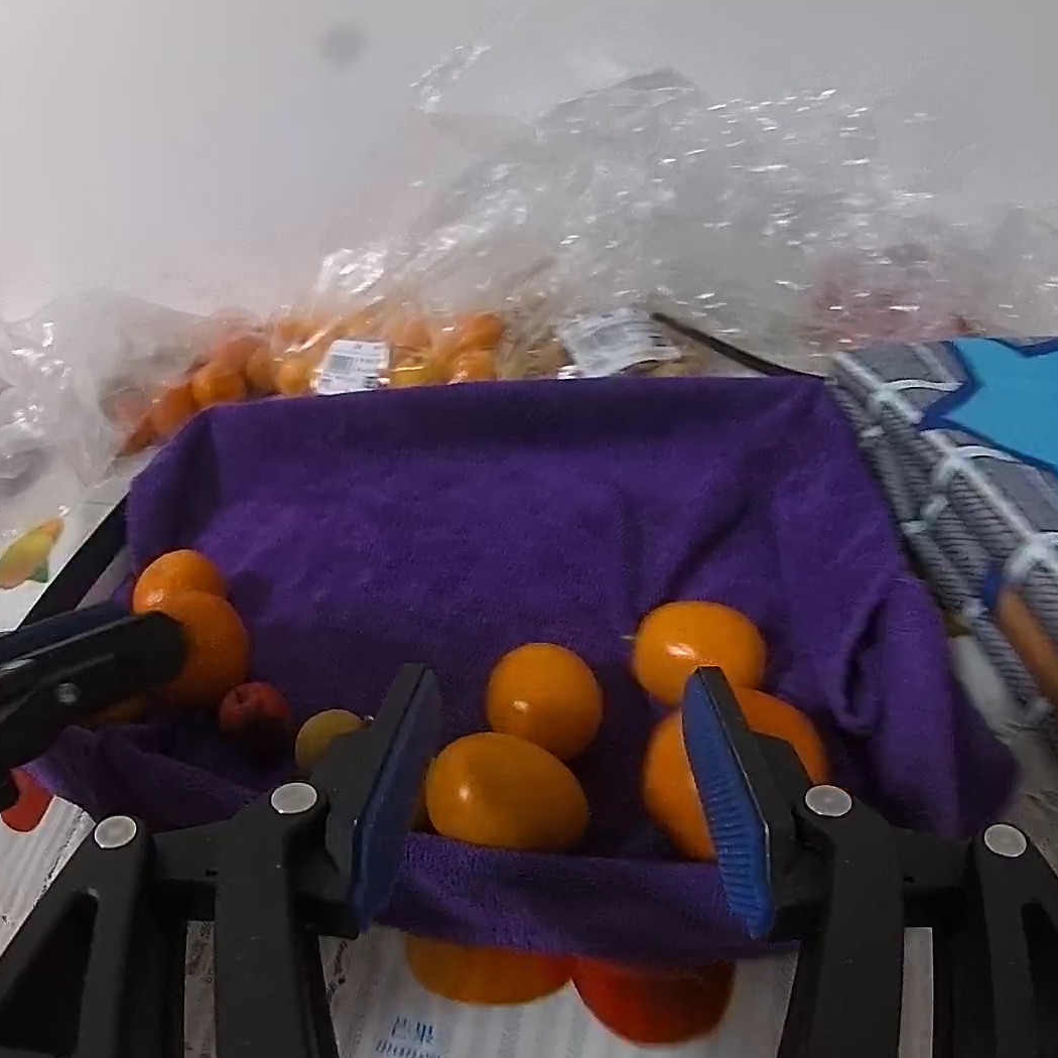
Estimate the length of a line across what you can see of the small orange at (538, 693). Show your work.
Real size ≈ 3.2 cm
Edge pixels: (491, 673), (602, 721)
Size in pixels = √((602 − 491)² + (721 − 673)²) = 121 px
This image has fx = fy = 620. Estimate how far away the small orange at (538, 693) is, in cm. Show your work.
Depth = focal length × real size ÷ size in pixels = 620 × 3.2 ÷ 121 = 16.4 cm
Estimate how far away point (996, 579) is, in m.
0.155
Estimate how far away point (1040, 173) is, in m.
0.286
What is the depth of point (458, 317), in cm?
35.3
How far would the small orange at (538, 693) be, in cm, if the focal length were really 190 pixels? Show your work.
Depth = focal length × real size ÷ size in pixels = 190 × 3.2 ÷ 121 = 5.0 cm
